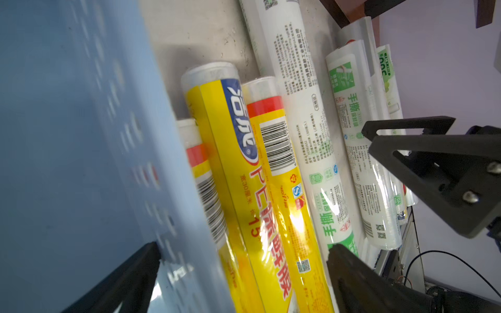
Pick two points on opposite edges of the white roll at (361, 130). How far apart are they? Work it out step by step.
Actual size: about 29.9 cm
Opposite edges: (343, 46), (388, 249)
Size in pixels = sqrt((388 - 343)^2 + (249 - 46)^2) = 208 px
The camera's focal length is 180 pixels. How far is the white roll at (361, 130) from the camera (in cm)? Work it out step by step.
Depth = focal length * actual size / size in pixels = 180 * 29.9 / 208 = 25.9 cm
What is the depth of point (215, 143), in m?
0.11
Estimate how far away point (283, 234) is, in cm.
14.3
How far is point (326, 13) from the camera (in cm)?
27.9
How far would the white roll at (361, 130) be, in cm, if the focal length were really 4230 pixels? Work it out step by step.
Depth = focal length * actual size / size in pixels = 4230 * 29.9 / 208 = 608.1 cm
